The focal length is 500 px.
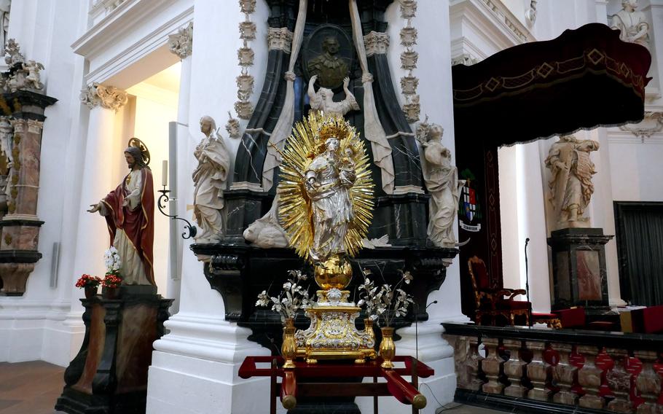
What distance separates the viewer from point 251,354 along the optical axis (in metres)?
4.32

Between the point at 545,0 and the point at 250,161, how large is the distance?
870 cm

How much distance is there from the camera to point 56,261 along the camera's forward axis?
884 cm

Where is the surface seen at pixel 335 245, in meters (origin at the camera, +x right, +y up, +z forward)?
(0.03, -0.30, 3.80)

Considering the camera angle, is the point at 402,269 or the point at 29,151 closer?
the point at 402,269

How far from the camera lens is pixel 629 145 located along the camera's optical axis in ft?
36.1

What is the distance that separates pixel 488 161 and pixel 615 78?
2.71 metres

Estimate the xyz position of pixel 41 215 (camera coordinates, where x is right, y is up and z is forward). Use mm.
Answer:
(-5155, -149, 8906)

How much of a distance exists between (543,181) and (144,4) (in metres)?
7.56

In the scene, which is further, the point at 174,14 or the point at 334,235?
the point at 174,14

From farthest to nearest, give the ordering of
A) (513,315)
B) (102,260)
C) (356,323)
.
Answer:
(102,260), (513,315), (356,323)

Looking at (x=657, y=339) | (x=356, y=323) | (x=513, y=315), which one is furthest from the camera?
(x=513, y=315)

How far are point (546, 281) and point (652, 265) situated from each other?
3493 mm

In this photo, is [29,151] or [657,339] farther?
[29,151]

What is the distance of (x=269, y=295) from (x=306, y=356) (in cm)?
138

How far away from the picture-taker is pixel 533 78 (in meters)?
5.49

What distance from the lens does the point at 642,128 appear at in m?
11.1

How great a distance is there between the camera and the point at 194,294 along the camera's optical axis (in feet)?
15.8

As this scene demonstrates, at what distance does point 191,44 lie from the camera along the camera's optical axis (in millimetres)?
6551

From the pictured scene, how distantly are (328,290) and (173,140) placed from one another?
2.65 m

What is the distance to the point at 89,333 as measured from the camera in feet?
18.2

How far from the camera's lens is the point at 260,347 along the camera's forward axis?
14.5 feet

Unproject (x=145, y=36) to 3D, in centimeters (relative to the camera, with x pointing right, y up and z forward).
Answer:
(-286, 262, 770)
